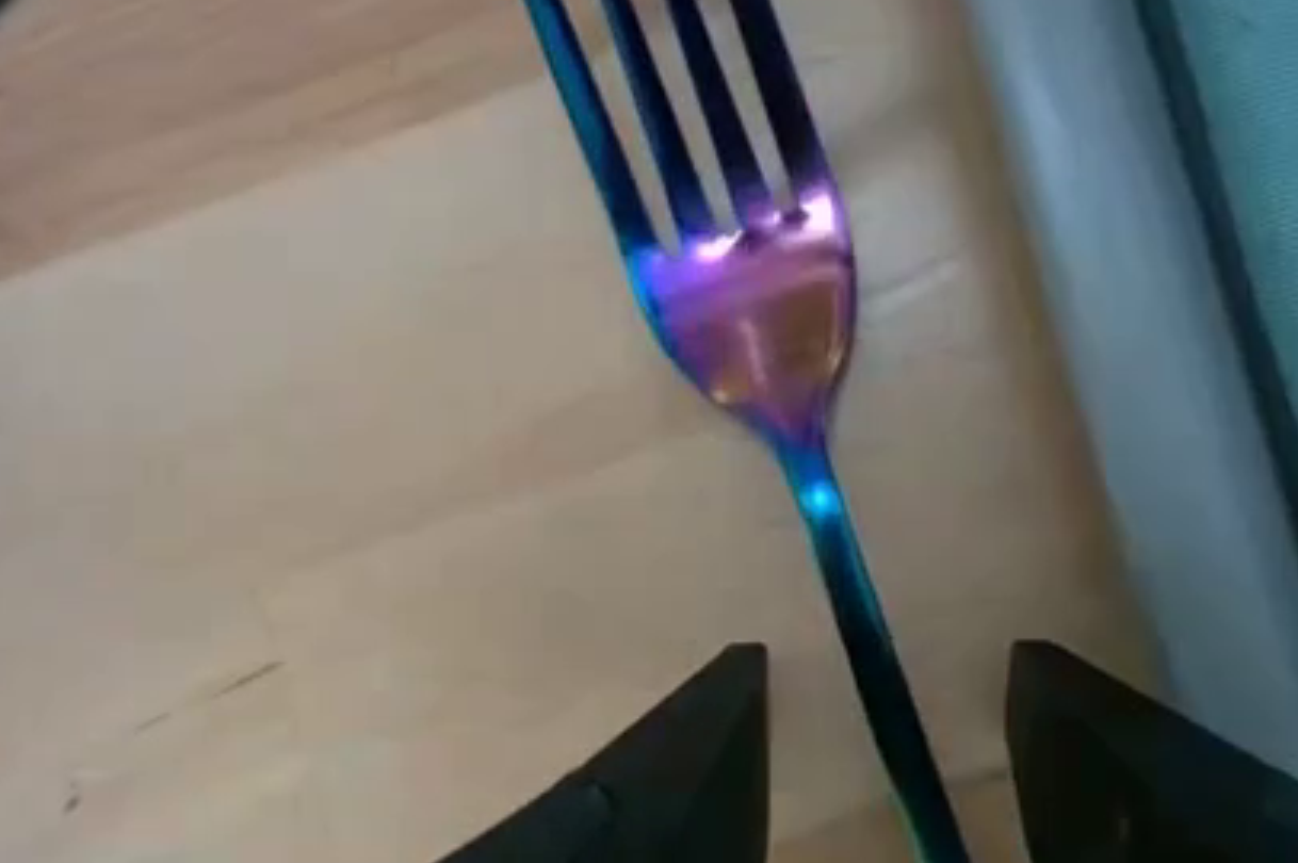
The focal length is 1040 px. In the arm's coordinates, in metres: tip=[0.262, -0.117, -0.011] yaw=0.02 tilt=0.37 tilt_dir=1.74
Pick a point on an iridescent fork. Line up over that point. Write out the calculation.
Iridescent fork: pixel (749, 276)
Spot straight below the gripper: (901, 689)
Gap right in the image ≈ -0.016 m
Gap up in the image ≈ 0.042 m
Image right, in the arm's axes = (cos(yaw), sin(yaw)) = (cos(0.02), sin(0.02)) = (1.000, 0.020)
Image up, in the arm's axes = (-sin(yaw), cos(yaw)) = (-0.020, 1.000)
Move = gap right * image right + gap up * image up = -0.016 * (1.000, 0.020) + 0.042 * (-0.020, 1.000) = (-0.017, 0.042) m
Goal = tip + move = (0.262, -0.117) + (-0.017, 0.042) = (0.245, -0.075) m
Length of the move = sqrt((-0.017)^2 + 0.042^2) = 0.045 m
Lined up to begin with (within 0.02 m)? 0.045 >= 0.02, so no
